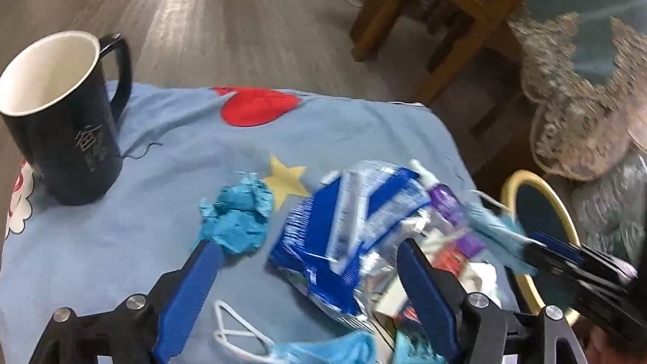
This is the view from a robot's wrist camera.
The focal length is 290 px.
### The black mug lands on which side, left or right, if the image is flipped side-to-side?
Right.

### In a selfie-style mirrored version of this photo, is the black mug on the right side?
Yes.

